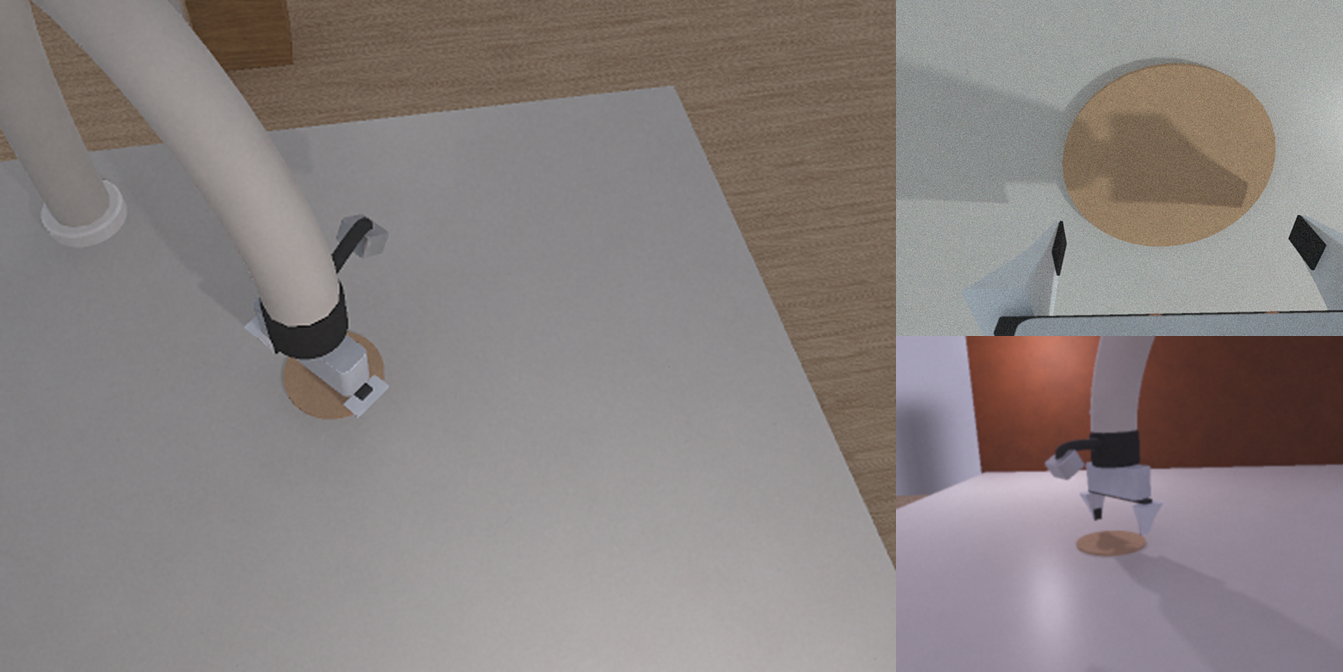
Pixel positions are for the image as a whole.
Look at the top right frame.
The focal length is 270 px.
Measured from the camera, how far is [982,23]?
103 mm

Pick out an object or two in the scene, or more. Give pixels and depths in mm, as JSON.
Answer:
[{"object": "coaster", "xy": [1168, 155], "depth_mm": 127}]

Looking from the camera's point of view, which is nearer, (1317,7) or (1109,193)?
(1317,7)

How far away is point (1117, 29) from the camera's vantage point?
0.339 ft

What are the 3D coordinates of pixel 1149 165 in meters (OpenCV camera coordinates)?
(0.014, -0.001, 0.130)

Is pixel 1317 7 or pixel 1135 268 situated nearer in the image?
pixel 1317 7

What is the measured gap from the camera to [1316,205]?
147 mm

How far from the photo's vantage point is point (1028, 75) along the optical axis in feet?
0.370

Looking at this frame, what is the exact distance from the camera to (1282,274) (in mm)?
178

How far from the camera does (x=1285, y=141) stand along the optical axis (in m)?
0.128

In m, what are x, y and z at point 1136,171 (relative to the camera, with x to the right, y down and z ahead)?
(0.008, 0.002, 0.132)

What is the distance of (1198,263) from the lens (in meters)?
0.173

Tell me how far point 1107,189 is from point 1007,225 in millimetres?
66

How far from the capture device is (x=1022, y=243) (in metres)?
0.165

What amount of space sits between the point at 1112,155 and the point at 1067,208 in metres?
0.044

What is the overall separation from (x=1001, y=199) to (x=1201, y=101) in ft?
0.372

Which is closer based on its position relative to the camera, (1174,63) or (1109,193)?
(1174,63)

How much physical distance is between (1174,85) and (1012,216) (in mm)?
112
